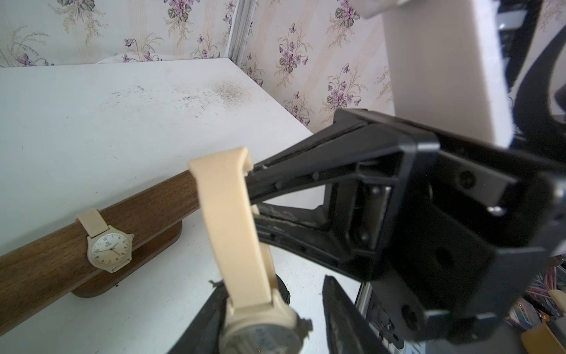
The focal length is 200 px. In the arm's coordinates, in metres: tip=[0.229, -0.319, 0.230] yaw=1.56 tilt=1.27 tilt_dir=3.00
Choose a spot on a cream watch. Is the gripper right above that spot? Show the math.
Cream watch: pixel (229, 214)
Spot straight below the gripper: (210, 343)
Offset right in the image ≈ -0.035 m (as if seen from straight overhead; perspective puts the point's pixel right of the landing spot)
Offset up in the image ≈ 0.003 m
Image right, in the arm's axes = (cos(yaw), sin(yaw)) = (cos(1.56), sin(1.56)) = (0.011, 1.000)
Image up, in the arm's axes = (-sin(yaw), cos(yaw)) = (-1.000, 0.011)
Move = offset right × image right + offset up × image up = -0.035 × (0.011, 1.000) + 0.003 × (-1.000, 0.011) = (-0.003, -0.035) m
Target = tip + move = (0.229, -0.319) + (-0.003, -0.035) = (0.226, -0.354) m
Length of the move = √((-0.003)² + (-0.035)²) = 0.035 m
Lined up (within 0.02 m)? 0.035 ≥ 0.02, so no
